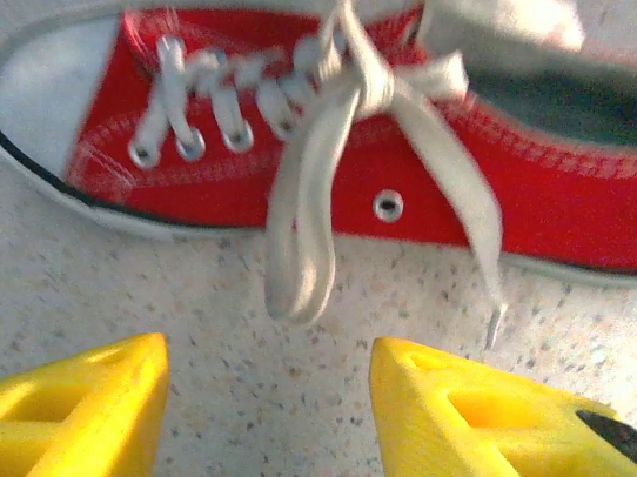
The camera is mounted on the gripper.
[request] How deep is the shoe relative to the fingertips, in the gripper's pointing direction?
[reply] 6.8cm along the approach axis.
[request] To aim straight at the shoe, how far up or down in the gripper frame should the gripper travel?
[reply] Go 2.9cm up.
